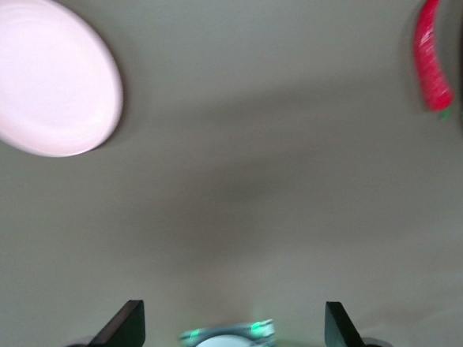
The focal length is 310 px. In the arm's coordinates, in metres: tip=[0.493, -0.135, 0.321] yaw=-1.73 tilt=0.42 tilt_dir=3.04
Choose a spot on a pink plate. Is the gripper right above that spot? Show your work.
Pink plate: pixel (62, 92)
Spot straight below the gripper: (241, 128)
Error right in the picture ≈ -0.242 m
Error up in the picture ≈ 0.058 m
Picture right, in the arm's axes = (cos(yaw), sin(yaw)) = (cos(-1.73), sin(-1.73)) = (-0.159, -0.987)
Picture up, in the arm's axes = (-sin(yaw), cos(yaw)) = (0.987, -0.159)
Move = error right × picture right + error up × picture up = -0.242 × (-0.159, -0.987) + 0.058 × (0.987, -0.159) = (0.096, 0.230) m
Goal = tip + move = (0.493, -0.135) + (0.096, 0.230) = (0.589, 0.095) m
Length of the move = √(0.096² + 0.230²) = 0.249 m
Lined up (within 0.02 m)? 0.249 ≥ 0.02, so no
